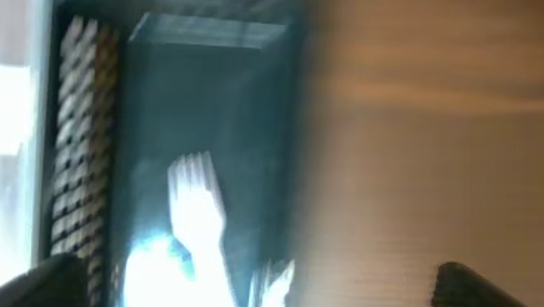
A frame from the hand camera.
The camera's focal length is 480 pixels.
What depth does the camera see the spot at (79, 14) at?
Options: 14.6 inches | 8.9 inches
8.9 inches
From this vantage point, how far off is the spot at (151, 304)?
Options: 12.5 inches | 35.0 inches | 58.6 inches | 20.9 inches
12.5 inches
Find the real distance, not the image one, between the spot at (218, 160) and the spot at (436, 114).
Options: 8.0 inches | 5.4 inches
5.4 inches
What distance separates the spot at (218, 160) from the camera?
Options: 7.7 inches | 18.3 inches | 5.0 inches | 11.9 inches
11.9 inches
What distance is the spot at (436, 114) from the camera at?
Options: 3.0 inches | 11.7 inches | 5.9 inches | 23.2 inches
11.7 inches
how far away is the spot at (217, 181) from the camera in this shot
Options: 12.0 inches | 7.1 inches | 4.2 inches
12.0 inches
what is distance between the spot at (151, 304) and the spot at (297, 197)
Options: 8.9 inches | 4.6 inches | 2.4 inches | 17.2 inches
4.6 inches
